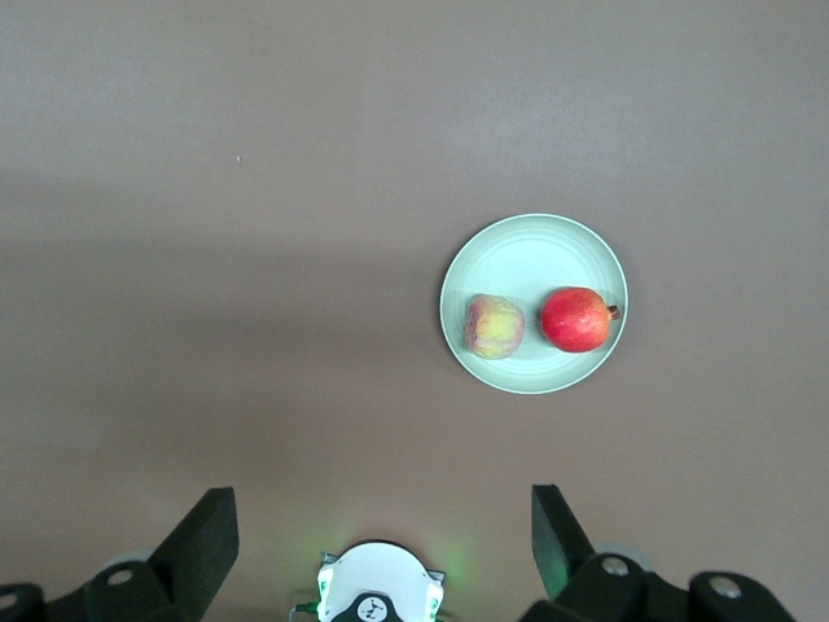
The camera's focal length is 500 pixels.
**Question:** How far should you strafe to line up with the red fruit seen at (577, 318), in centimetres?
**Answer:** 18.9cm right

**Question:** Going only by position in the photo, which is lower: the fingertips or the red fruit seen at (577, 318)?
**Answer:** the fingertips

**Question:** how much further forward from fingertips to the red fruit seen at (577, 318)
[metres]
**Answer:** around 0.386m

